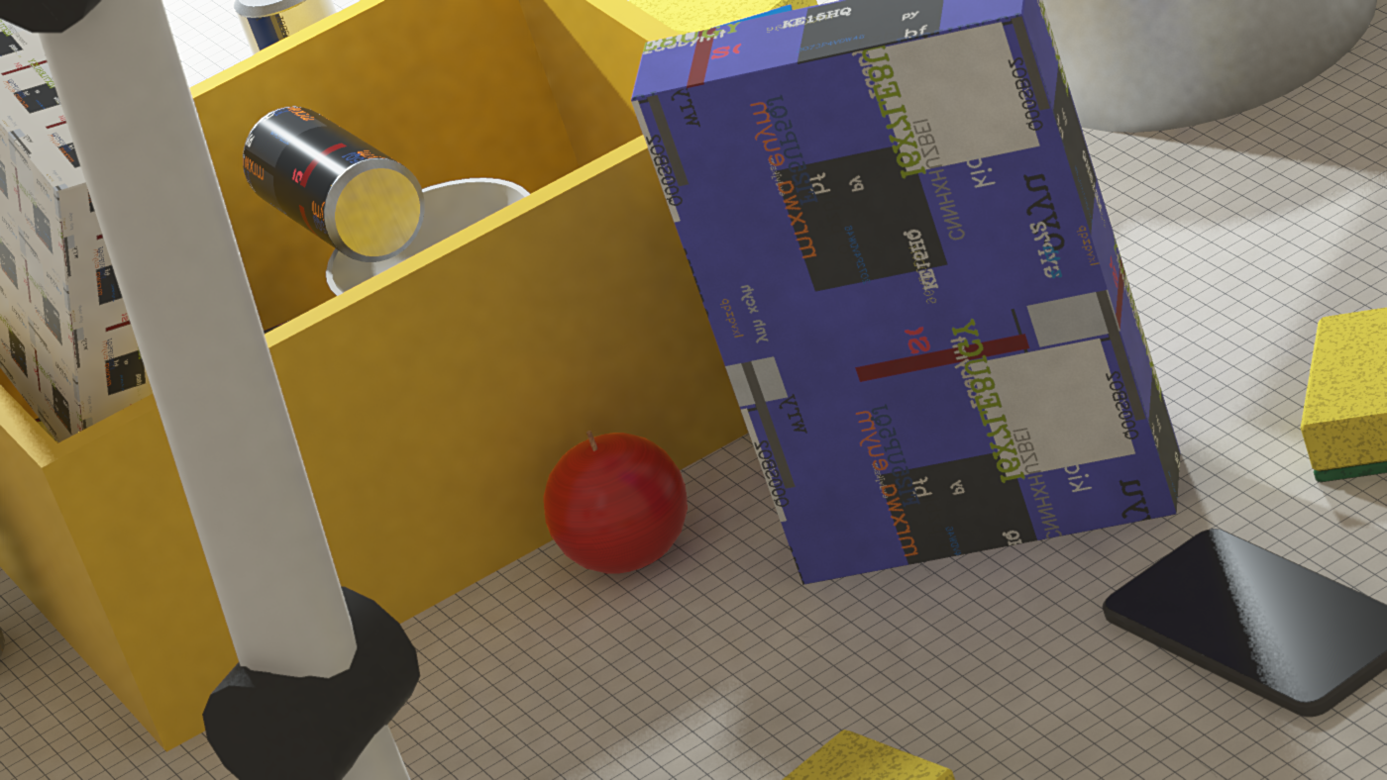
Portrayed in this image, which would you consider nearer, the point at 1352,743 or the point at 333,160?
the point at 1352,743

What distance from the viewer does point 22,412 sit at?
8.137 feet

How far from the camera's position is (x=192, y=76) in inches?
124.02

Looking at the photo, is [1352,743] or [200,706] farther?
[200,706]

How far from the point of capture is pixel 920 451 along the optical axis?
241.6 centimetres

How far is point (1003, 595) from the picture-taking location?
2407 mm

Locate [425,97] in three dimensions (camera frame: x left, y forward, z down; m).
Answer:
(0.144, 2.779, -0.157)

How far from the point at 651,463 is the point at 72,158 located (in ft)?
1.03

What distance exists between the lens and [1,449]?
2.51 m

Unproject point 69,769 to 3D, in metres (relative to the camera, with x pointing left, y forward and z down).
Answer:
(0.304, 2.525, 0.185)

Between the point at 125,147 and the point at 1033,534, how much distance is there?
22.91 inches

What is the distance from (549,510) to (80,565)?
22.6 cm

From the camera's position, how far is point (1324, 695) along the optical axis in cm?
225.0

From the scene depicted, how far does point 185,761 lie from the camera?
249.9 centimetres

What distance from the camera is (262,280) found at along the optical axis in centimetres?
277.3

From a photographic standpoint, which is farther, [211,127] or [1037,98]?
[211,127]

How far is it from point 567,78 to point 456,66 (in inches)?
2.38
